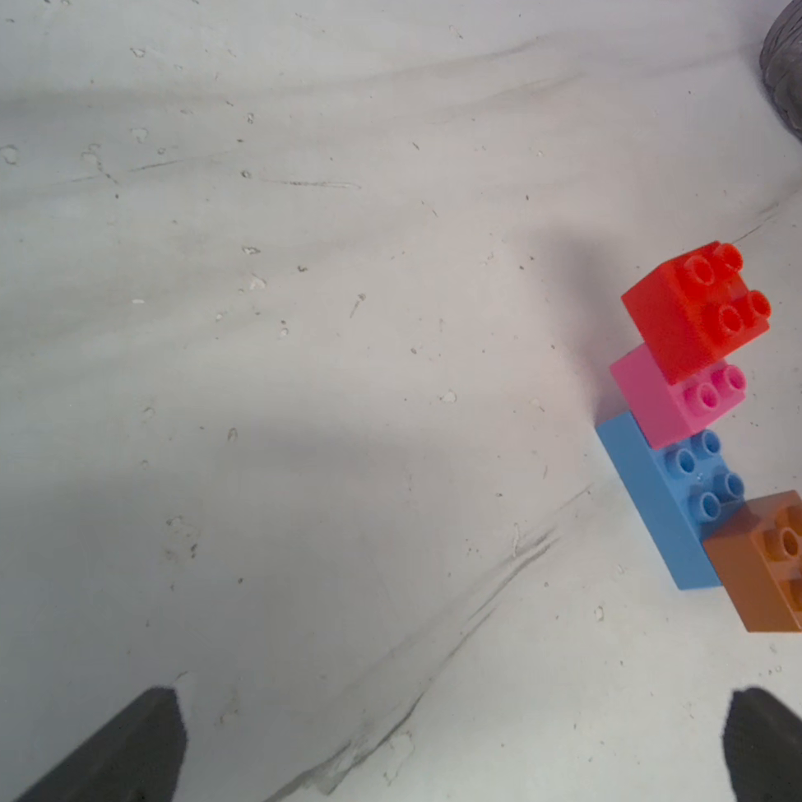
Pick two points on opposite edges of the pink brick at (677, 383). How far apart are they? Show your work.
True size: about 3.4 cm
Edges: (630, 408), (724, 360)
Apparent size = sqrt((724 - 630)^2 + (408 - 360)^2) = 106 px
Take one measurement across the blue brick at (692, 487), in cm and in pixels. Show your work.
True size: about 3.6 cm
Edges: (640, 514), (728, 469)
Apparent size = sqrt((728 - 640)^2 + (514 - 469)^2) = 99 px
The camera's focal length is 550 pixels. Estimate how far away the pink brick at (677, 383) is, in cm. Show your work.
Depth = focal length * true size / apparent size = 550 * 3.4 / 106 = 17.6 cm
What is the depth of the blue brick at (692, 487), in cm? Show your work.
Depth = focal length * true size / apparent size = 550 * 3.6 / 99 = 20.0 cm
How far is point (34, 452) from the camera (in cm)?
13.2
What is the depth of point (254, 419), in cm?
15.6
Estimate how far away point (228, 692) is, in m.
0.134
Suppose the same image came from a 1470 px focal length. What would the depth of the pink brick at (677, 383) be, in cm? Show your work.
Depth = focal length * true size / apparent size = 1470 * 3.4 / 106 = 47.2 cm
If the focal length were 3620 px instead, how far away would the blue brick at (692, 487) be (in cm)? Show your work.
Depth = focal length * true size / apparent size = 3620 * 3.6 / 99 = 131.6 cm
